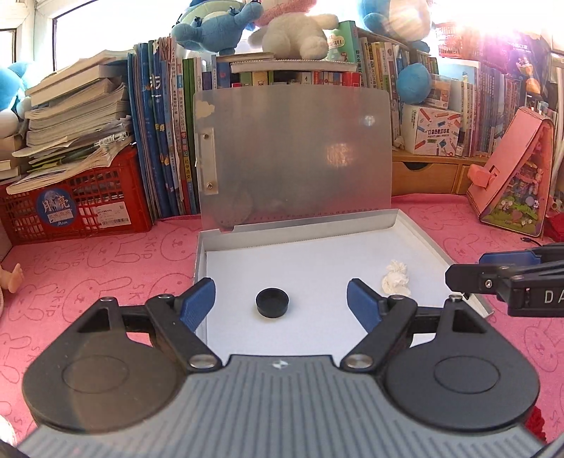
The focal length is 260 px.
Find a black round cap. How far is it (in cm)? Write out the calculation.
Location: (272, 302)
Edge pixels: (256, 303), (288, 303)
Apparent span = 288 - 256 = 32 px
True span ≈ 3.3 cm
Distance from the camera = focal length * true span / apparent span = 260 * 3.3 / 32 = 26.8 cm
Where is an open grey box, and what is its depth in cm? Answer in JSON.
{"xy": [200, 261], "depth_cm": 29.7}
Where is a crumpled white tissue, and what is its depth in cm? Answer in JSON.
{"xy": [396, 278], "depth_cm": 27.4}
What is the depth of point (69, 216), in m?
0.36
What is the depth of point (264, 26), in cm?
39.8
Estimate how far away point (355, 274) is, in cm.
30.9
